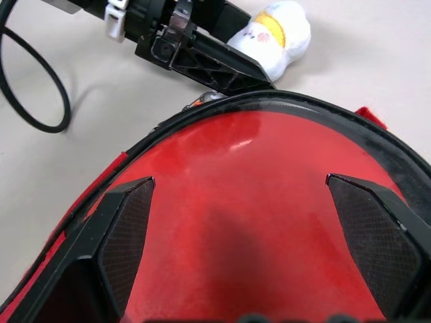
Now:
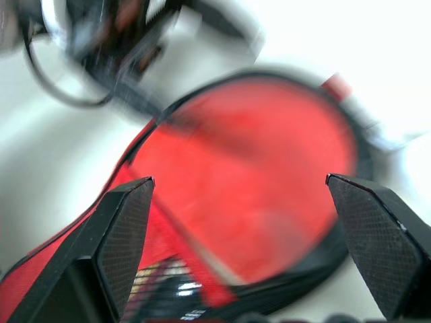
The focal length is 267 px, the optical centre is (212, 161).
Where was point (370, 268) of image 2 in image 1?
on the gripper
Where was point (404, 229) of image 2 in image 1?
on the gripper
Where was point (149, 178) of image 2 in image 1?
on the gripper
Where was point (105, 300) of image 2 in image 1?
on the gripper
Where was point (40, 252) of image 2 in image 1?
out of view
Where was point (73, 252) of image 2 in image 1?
on the gripper
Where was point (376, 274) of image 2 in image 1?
on the gripper
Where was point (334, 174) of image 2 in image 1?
on the gripper
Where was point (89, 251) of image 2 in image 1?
on the gripper
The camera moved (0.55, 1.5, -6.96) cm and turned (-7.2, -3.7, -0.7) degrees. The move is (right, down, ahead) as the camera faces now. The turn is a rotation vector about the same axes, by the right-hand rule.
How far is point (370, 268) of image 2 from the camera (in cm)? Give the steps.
In image 1: it moves with the camera, so can't triangulate
Depth by eye ≈ 7.6 cm
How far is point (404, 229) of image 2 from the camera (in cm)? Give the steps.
In image 1: it moves with the camera, so can't triangulate
Depth by eye ≈ 6.3 cm
